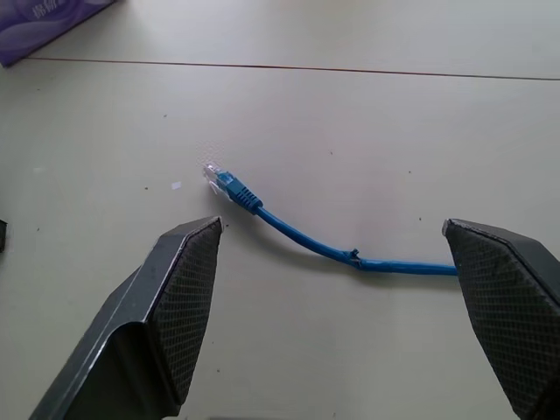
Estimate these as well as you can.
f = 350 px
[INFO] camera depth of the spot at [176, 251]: 2.8 in
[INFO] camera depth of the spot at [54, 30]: 12.0 in
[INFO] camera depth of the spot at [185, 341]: 2.7 in
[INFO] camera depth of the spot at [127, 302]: 2.4 in
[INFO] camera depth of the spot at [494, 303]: 3.0 in
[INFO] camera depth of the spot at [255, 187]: 7.5 in
